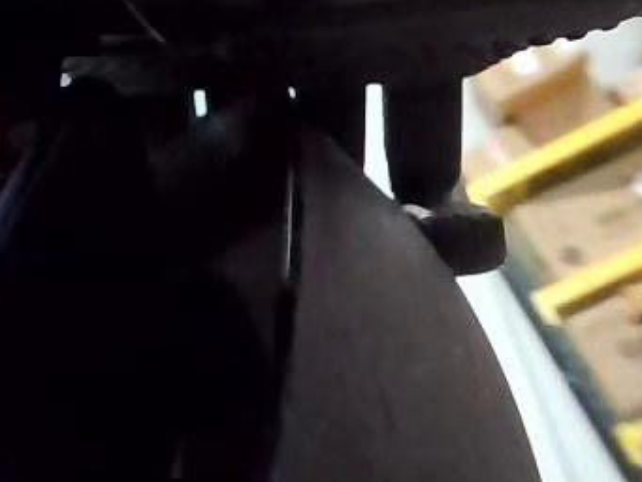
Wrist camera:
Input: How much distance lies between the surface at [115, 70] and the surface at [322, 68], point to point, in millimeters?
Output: approx 27 millimeters
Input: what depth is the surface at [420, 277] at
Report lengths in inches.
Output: Close to 3.3 inches.
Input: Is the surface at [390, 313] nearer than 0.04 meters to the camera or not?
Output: no
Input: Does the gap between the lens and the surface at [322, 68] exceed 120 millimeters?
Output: no
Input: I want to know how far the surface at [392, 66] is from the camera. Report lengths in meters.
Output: Roughly 0.072 meters.
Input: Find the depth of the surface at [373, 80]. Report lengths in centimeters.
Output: I'd say 7.6 centimeters.
